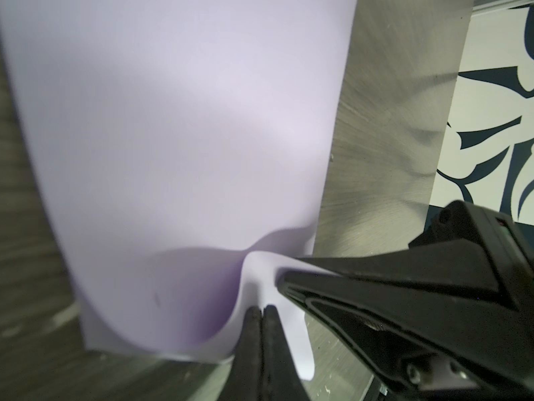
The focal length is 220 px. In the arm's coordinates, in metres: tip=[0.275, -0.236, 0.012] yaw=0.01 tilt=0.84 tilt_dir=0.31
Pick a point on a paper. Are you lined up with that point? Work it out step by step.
Paper: pixel (177, 102)
Going straight down, the gripper lands at: (252, 318)
Gap right in the picture ≈ -0.027 m
Gap up in the picture ≈ 0.079 m
Picture right, in the arm's axes = (cos(yaw), sin(yaw)) = (cos(0.01), sin(0.01)) = (1.000, 0.010)
Picture up, in the arm's axes = (-sin(yaw), cos(yaw)) = (-0.010, 1.000)
Move = gap right × picture right + gap up × picture up = -0.027 × (1.000, 0.010) + 0.079 × (-0.010, 1.000) = (-0.028, 0.079) m
New position = tip + move = (0.275, -0.236) + (-0.028, 0.079) = (0.247, -0.157) m
Distance to move = √((-0.028)² + 0.079²) = 0.084 m
Lined up (within 0.02 m)? 0.084 ≥ 0.02, so no
